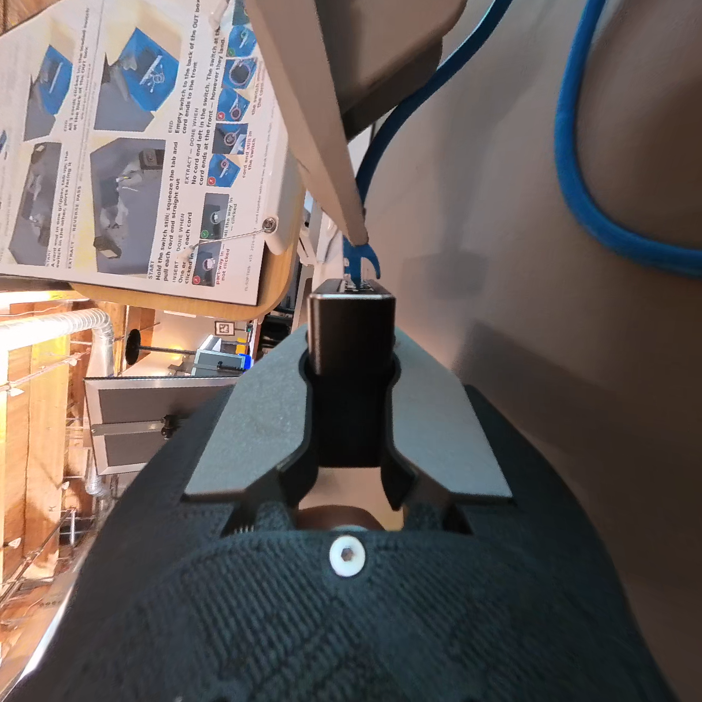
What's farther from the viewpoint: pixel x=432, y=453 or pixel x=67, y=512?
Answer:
Pixel x=67, y=512.
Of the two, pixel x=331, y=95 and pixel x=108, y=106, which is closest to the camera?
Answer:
Pixel x=331, y=95.
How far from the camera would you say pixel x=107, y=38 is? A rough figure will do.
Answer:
About 0.28 meters.
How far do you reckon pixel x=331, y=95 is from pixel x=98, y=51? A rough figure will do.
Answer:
About 0.38 meters.
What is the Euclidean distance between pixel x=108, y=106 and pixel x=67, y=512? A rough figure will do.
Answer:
About 6.92 meters.
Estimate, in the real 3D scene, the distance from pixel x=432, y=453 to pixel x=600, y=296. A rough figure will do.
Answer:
About 0.08 meters.
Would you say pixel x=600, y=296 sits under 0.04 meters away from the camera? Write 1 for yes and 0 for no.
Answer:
0
